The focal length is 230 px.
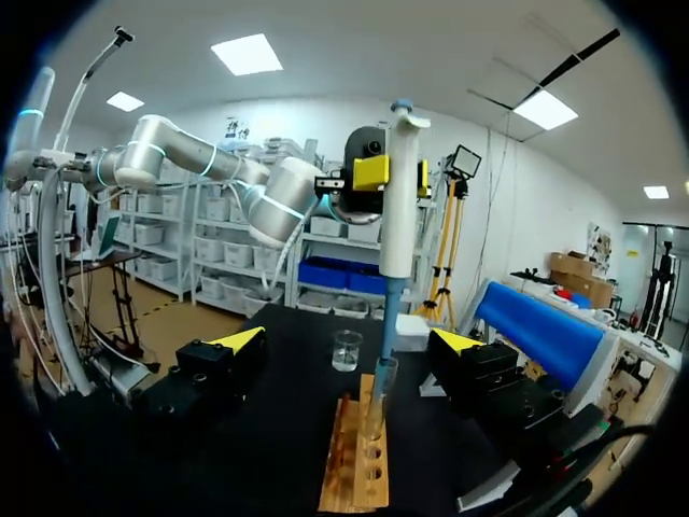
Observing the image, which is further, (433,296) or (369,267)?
(369,267)

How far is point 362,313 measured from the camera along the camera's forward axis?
1.933 m

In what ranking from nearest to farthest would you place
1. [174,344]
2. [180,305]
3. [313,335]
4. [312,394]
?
[312,394] → [313,335] → [174,344] → [180,305]

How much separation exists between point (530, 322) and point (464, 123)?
286.2 cm

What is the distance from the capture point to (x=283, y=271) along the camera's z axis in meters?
2.081

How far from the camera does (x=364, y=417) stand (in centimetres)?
23.9

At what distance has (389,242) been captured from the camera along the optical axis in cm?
16.2

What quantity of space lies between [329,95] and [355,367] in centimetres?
281.7

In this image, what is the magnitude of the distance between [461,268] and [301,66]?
9.206ft

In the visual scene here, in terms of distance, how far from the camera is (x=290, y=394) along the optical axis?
363 mm

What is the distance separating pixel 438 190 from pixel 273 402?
194.3 centimetres

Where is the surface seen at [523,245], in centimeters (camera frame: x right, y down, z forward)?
(228.9, -8.8, 233.3)

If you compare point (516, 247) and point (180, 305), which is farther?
point (516, 247)

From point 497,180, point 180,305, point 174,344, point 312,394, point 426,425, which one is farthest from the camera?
point 497,180

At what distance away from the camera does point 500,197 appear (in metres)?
2.289

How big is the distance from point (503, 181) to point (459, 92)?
124.0 cm

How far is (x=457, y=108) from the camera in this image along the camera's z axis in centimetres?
201.4

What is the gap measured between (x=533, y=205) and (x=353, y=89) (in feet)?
8.931

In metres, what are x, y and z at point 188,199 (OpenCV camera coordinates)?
(-1.940, -0.630, 2.204)

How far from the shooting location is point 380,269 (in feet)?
0.566

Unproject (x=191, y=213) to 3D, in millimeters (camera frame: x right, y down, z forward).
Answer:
(-1936, -466, 2271)

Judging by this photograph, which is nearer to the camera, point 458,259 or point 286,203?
point 286,203

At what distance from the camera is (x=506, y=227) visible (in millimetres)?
2322
